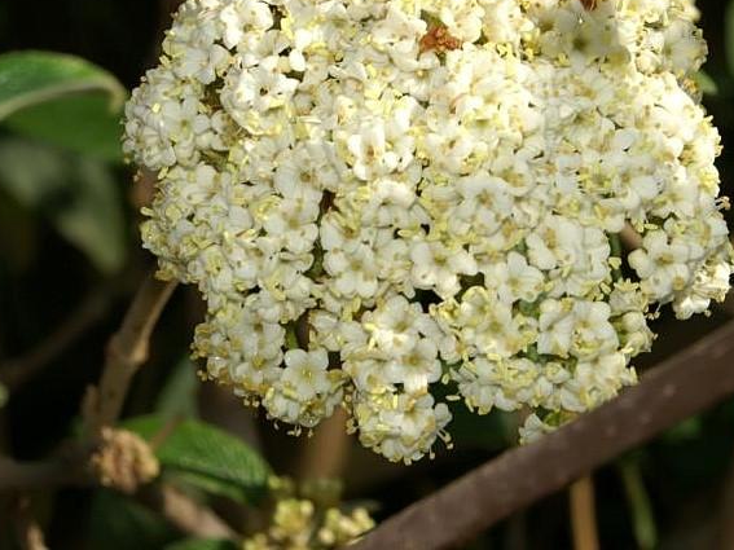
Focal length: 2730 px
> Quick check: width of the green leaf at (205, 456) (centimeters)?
1.3 centimeters
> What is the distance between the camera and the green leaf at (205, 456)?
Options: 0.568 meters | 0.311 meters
0.568 meters
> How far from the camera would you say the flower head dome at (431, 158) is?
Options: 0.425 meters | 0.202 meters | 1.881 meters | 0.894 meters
0.425 meters
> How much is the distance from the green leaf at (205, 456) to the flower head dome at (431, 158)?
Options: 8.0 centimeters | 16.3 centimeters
16.3 centimeters
